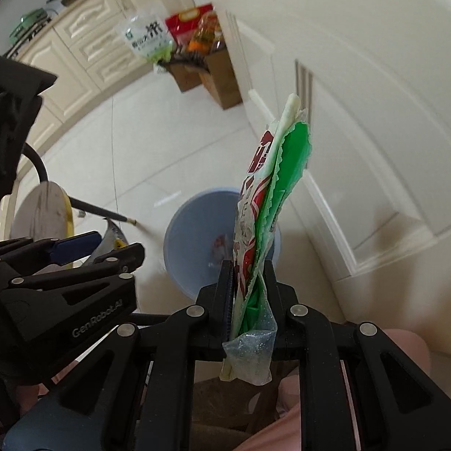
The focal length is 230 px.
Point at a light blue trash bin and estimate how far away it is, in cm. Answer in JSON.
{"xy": [206, 217], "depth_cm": 55.9}
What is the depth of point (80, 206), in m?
0.536
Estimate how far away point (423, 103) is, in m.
0.099
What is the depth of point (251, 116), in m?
0.758
